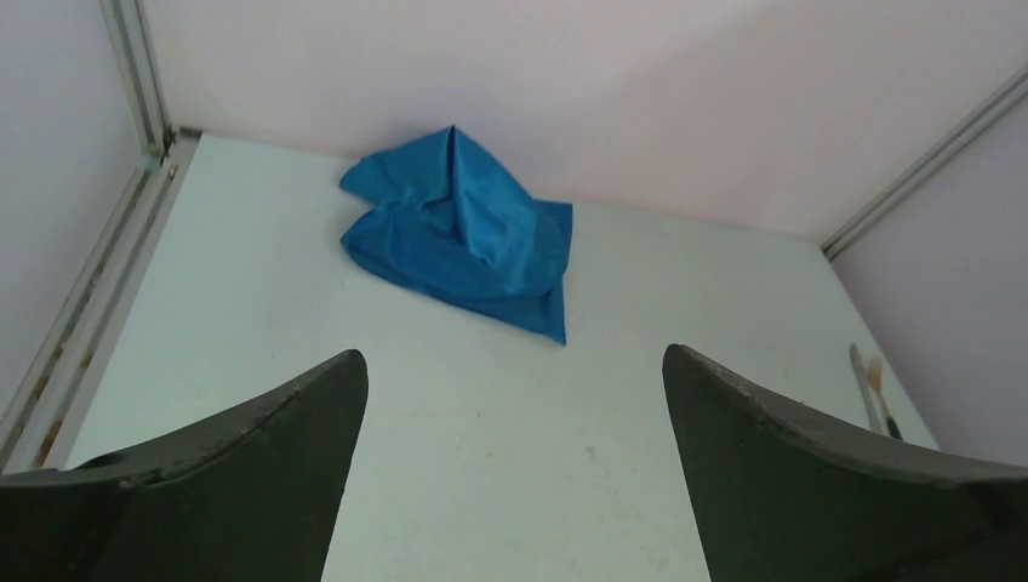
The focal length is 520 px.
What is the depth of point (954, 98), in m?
0.802
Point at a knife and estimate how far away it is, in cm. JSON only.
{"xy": [855, 352], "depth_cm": 86.9}
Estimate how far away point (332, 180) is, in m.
0.730
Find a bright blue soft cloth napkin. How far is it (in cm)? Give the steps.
Position in the image: (458, 239)
Endpoints: (343, 176), (568, 257)
Apparent size = sqrt((568 - 343)^2 + (257 - 176)^2) = 239 px
Physical size: about 33.2 cm
Distance = focal length * physical size / apparent size = 520 * 33.2 / 239 = 72.2 cm
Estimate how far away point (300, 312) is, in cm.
59.4
